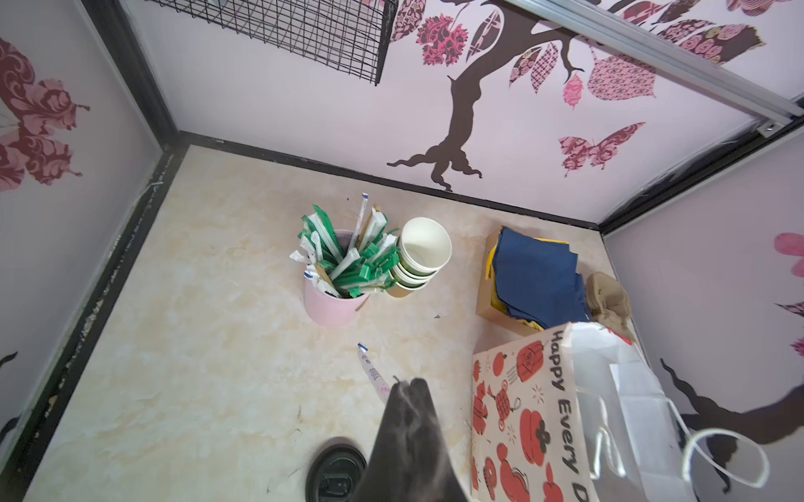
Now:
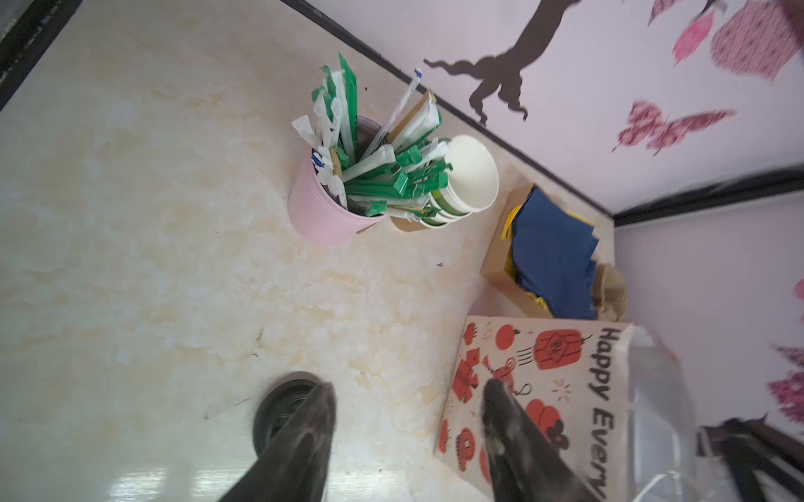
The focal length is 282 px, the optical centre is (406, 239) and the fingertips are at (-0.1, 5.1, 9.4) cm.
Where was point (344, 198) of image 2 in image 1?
[334, 291]
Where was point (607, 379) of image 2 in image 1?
[560, 373]
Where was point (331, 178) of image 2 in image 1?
[318, 283]
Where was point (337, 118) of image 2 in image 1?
[317, 243]
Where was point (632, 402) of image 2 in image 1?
[580, 386]
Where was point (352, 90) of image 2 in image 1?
[326, 220]
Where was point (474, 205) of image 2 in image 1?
[434, 265]
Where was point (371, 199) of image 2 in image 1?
[350, 286]
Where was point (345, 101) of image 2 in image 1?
[323, 229]
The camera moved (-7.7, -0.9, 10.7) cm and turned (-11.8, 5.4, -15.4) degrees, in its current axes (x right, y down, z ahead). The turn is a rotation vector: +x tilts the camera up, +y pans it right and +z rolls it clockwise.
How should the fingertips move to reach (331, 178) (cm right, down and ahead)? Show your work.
Match in image 1: (318, 283)
Lens distortion: small
Corrected for the turn = (318, 283) rotated by (11.8, -5.4, 15.4) degrees = (287, 196)
Parallax in x = 287 - 331 = -44 px
Pixels from centre = 287 - 406 = -119 px
Depth = (focal length * move right - pixels from centre * move ahead) / parallax = (282 * (-7.7) - (-119) * 10.7) / (-44) = (-2171.4 - (-1273.3)) / (-44) = -898.1 / (-44) = 20.4 cm
Right of the camera ~ -5.5 cm
Down from the camera ~ -4.1 cm
Offset = (right, down, depth) - fingertips = (-5.5, -4.1, 20.4) - (-0.1, 5.1, 9.4) = (-5.4, -9.2, 11.0) cm
Is that point where the fingertips would close? no
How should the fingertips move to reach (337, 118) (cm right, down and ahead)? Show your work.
Match in image 1: (317, 243)
Lens distortion: small
Corrected for the turn = (317, 243) rotated by (11.8, -5.4, 15.4) degrees = (294, 155)
Parallax in x = 294 - 337 = -43 px
Pixels from centre = 294 - 406 = -112 px
Depth = (focal length * move right - pixels from centre * move ahead) / parallax = (282 * (-7.7) - (-112) * 10.7) / (-43) = (-2171.4 - (-1198.4)) / (-43) = -973 / (-43) = 22.6 cm
Right of the camera ~ -5.6 cm
Down from the camera ~ -9.1 cm
Offset = (right, down, depth) - fingertips = (-5.6, -9.1, 22.6) - (-0.1, 5.1, 9.4) = (-5.5, -14.2, 13.2) cm
Is that point where the fingertips would close? no
